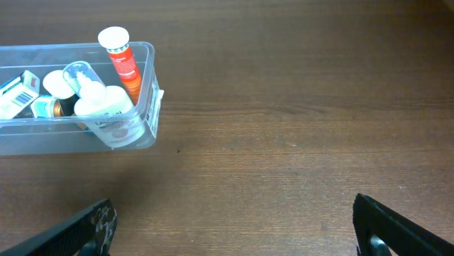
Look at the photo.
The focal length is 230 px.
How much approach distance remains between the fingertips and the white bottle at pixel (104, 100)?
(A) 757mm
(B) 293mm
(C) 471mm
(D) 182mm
(D)
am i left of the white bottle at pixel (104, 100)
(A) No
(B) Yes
(A)
